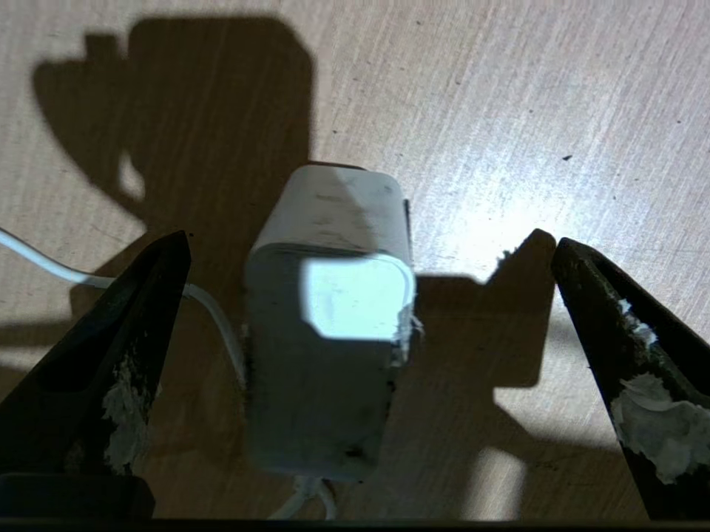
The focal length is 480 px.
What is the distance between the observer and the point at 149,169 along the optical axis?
0.130 metres

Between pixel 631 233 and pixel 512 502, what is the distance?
8.5cm

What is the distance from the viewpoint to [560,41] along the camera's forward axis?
124 millimetres

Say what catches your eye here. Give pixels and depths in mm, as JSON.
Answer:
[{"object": "adapter", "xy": [331, 325], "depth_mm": 83}]

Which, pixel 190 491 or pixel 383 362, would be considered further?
pixel 190 491

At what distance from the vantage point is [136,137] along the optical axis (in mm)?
129

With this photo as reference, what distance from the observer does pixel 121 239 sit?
0.439 ft

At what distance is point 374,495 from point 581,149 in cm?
11.5

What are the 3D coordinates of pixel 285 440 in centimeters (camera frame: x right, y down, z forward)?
(-1.4, 3.4, 9.3)

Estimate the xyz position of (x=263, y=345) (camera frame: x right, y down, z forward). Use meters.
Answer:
(-0.016, 0.014, 0.086)

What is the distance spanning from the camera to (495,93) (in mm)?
126

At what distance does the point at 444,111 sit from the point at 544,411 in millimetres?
89

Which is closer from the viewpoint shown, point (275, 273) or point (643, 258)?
point (275, 273)

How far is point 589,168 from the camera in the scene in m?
0.129

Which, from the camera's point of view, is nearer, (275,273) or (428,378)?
(275,273)

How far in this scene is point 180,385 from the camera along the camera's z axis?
0.141 meters

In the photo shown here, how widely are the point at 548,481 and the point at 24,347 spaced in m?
0.163

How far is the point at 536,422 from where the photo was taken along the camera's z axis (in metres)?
0.141
